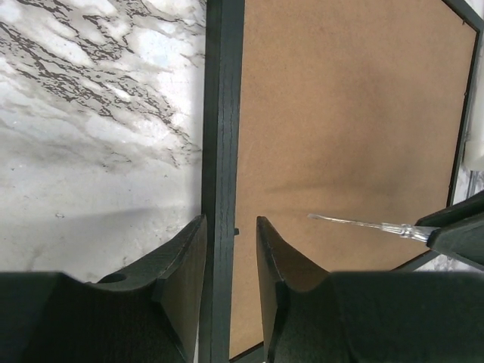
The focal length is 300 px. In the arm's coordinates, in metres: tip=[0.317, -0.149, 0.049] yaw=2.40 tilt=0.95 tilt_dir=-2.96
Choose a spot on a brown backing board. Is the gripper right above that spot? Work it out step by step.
Brown backing board: at (353, 83)
Where the gripper would land: (193, 209)
Offset right in the picture: about 0.145 m
Offset up in the picture: about 0.086 m
Picture right, in the arm's axes = (cos(yaw), sin(yaw)) = (cos(2.40), sin(2.40)) = (-0.737, 0.675)
Picture up, in the arm's axes = (-sin(yaw), cos(yaw)) = (-0.675, -0.737)
Move = offset right * picture right + offset up * picture up = 0.145 * (-0.737, 0.675) + 0.086 * (-0.675, -0.737) = (-0.165, 0.034) m
New position = tip + move = (0.317, -0.149) + (-0.165, 0.034) = (0.152, -0.115) m
Length of the move = sqrt((-0.165)^2 + 0.034^2) = 0.168 m
Lined up (within 0.02 m)? 0.168 >= 0.02, so no
